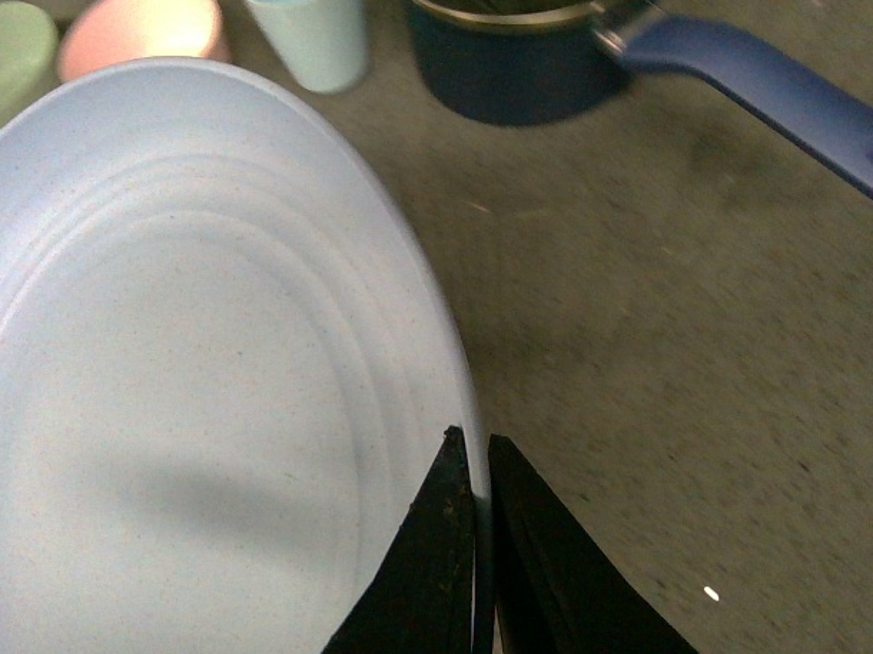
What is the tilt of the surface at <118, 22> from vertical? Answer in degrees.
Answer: 39
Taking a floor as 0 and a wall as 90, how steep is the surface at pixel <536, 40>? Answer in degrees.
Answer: 87
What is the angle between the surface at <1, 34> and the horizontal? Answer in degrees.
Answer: 54
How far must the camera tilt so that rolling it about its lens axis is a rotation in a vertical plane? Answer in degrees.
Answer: 67
